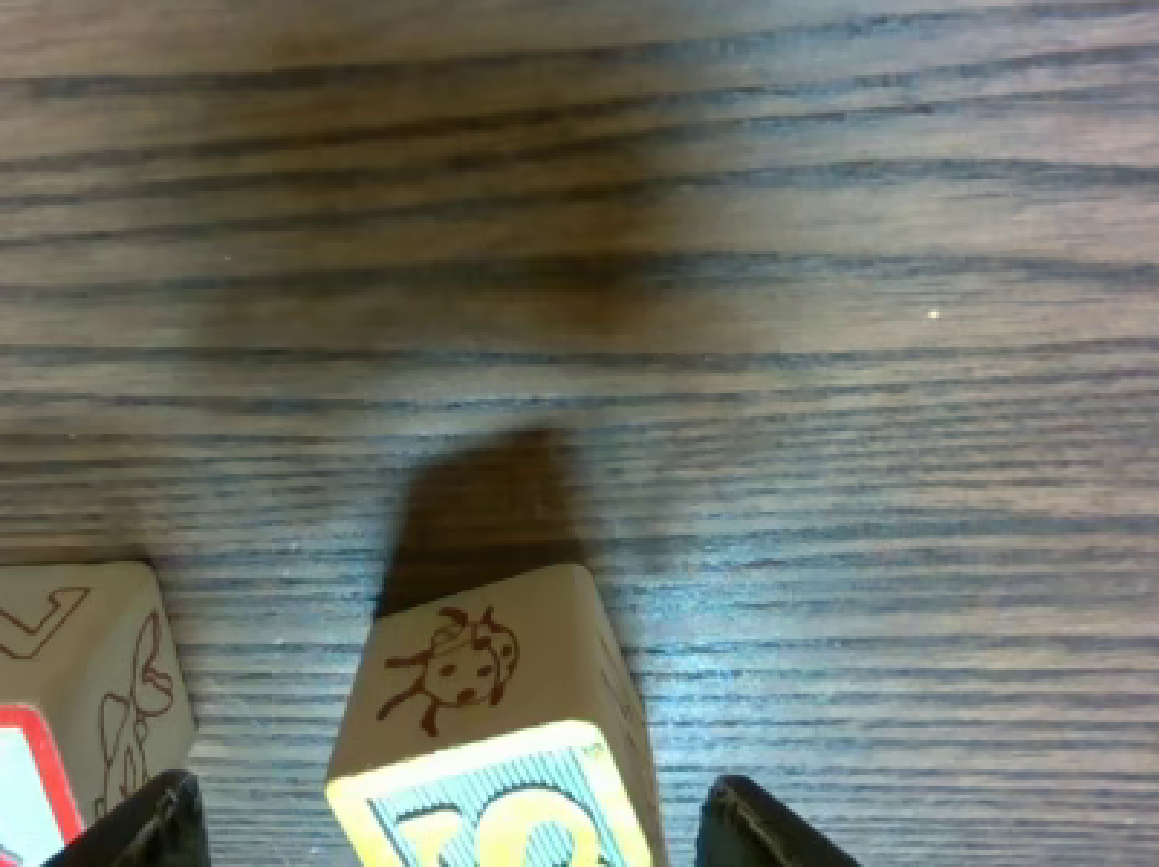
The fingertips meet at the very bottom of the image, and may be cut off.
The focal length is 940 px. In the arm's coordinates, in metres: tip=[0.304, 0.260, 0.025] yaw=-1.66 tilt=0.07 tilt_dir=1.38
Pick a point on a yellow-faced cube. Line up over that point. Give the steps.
Yellow-faced cube: pixel (492, 770)
Where the gripper would land: (447, 820)
Offset right in the image ~ 0.004 m
Offset up in the image ~ 0.006 m
Image right, in the arm's axes = (cos(yaw), sin(yaw)) = (cos(-1.66), sin(-1.66)) = (-0.089, -0.996)
Image up, in the arm's axes = (-sin(yaw), cos(yaw)) = (0.996, -0.089)
Move = offset right * image right + offset up * image up = 0.004 * (-0.089, -0.996) + 0.006 * (0.996, -0.089) = (0.006, -0.005) m
Target = tip + move = (0.304, 0.260) + (0.006, -0.005) = (0.310, 0.255) m
Length of the move = sqrt(0.006**2 + (-0.005)**2) = 0.008 m
Lined up already (within 0.02 m)? 0.008 < 0.02, so yes
